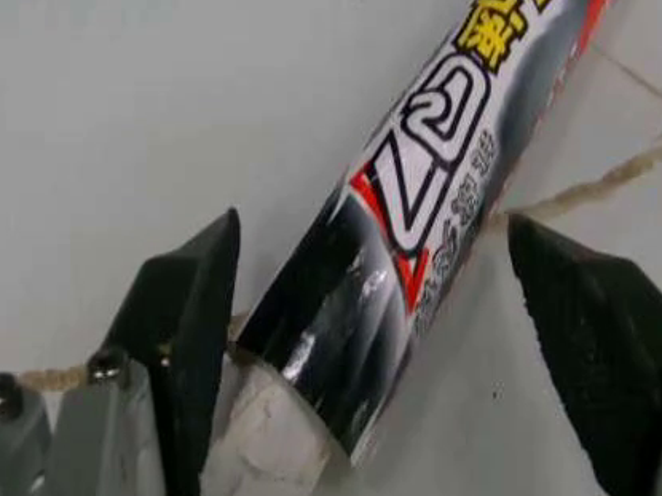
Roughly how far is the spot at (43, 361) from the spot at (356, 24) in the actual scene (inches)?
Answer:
4.4 in
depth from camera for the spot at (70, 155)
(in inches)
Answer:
5.7 in
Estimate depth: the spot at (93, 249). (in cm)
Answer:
13.2 cm
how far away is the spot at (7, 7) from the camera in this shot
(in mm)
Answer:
169 mm
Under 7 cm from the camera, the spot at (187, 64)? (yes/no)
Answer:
no
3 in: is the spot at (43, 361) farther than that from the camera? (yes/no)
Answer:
yes
